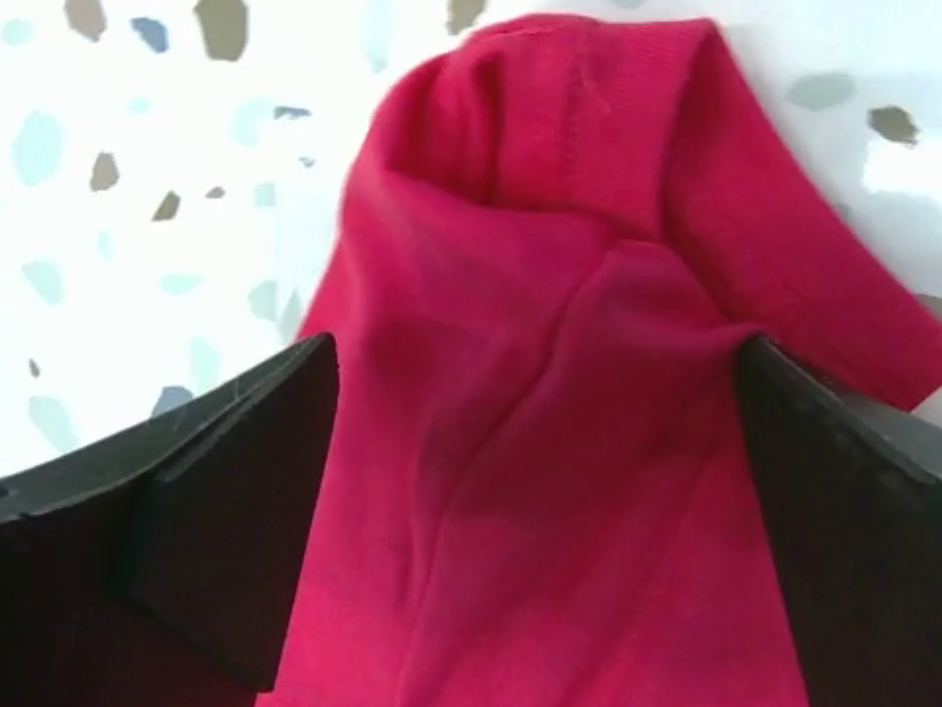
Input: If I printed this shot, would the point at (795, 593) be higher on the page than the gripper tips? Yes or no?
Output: no
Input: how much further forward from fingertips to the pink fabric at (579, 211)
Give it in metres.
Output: 0.018 m
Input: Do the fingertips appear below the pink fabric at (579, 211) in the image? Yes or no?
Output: yes
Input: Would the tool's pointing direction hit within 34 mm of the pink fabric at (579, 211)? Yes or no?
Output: yes
